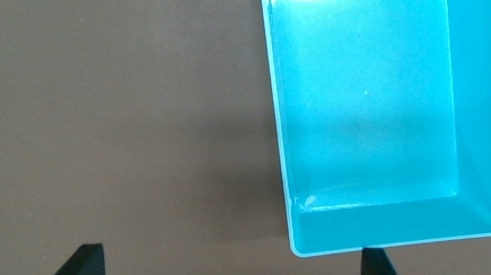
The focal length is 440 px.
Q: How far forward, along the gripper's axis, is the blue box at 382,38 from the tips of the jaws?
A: Approx. 15.7in.
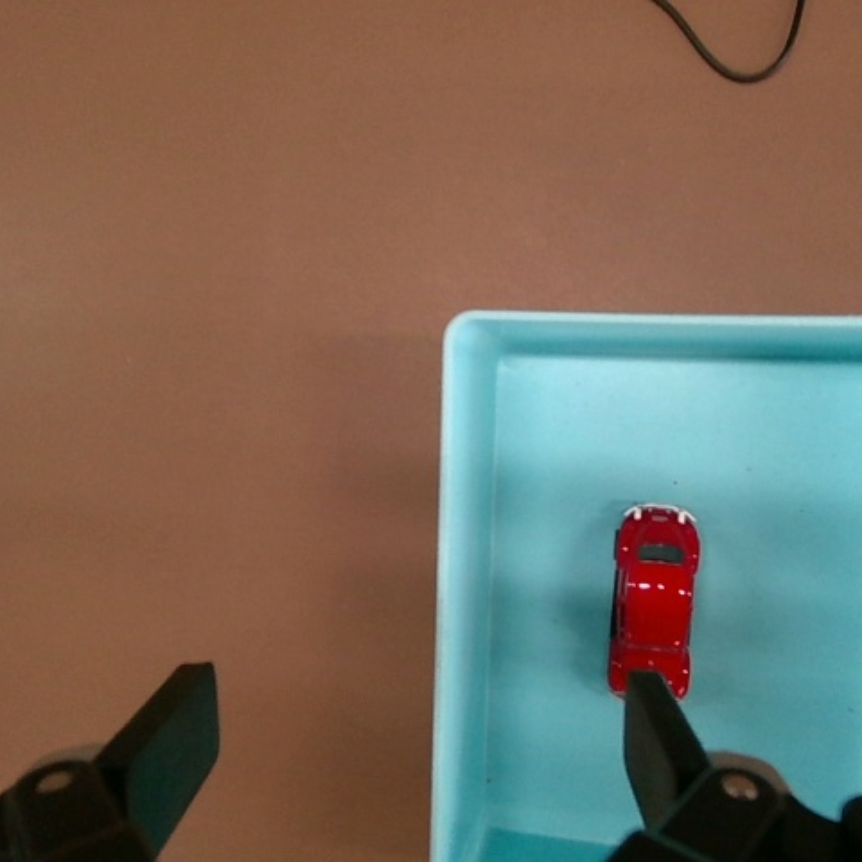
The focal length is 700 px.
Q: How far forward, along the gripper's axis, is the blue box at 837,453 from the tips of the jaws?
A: Approx. 8.7in.
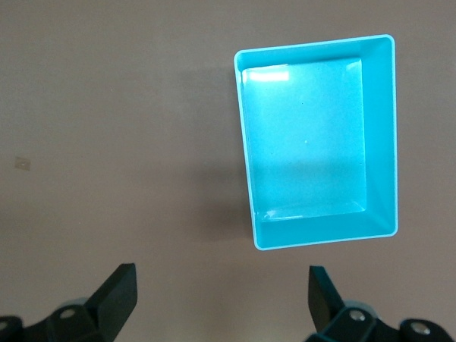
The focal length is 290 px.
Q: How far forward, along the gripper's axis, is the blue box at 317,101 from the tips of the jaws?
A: Approx. 15.6in.
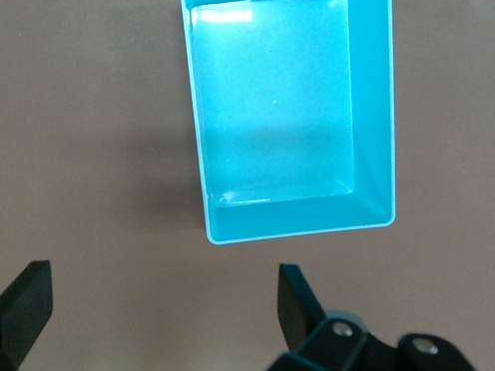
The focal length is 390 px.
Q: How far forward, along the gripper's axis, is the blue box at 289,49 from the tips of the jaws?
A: Approx. 15.7in.
